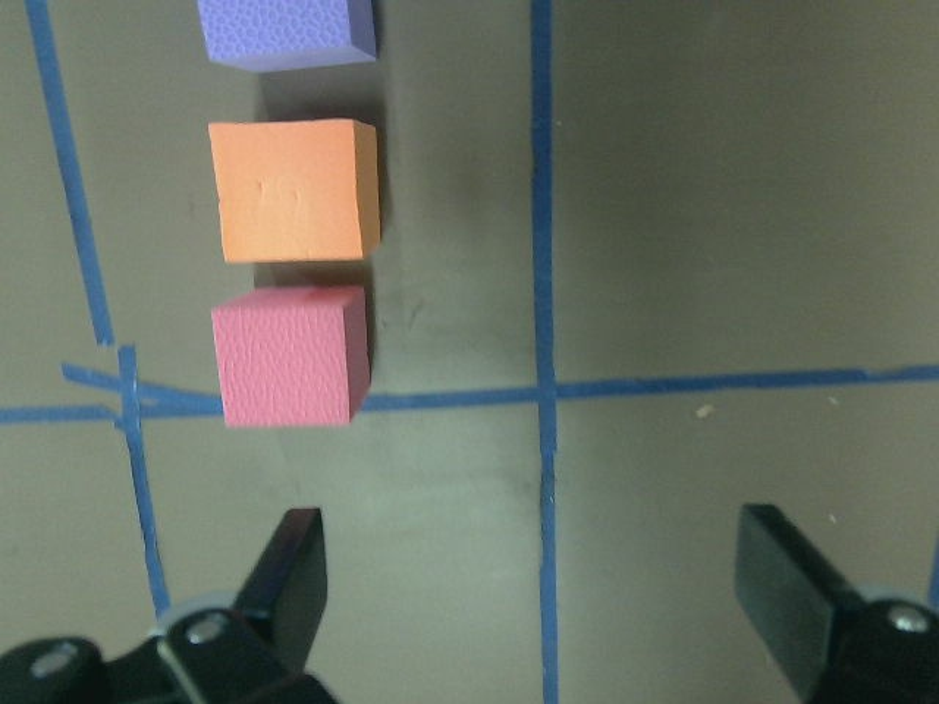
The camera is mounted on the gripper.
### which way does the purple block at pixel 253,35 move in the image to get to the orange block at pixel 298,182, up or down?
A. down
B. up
A.

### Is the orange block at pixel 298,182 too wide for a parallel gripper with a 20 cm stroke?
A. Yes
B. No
B.

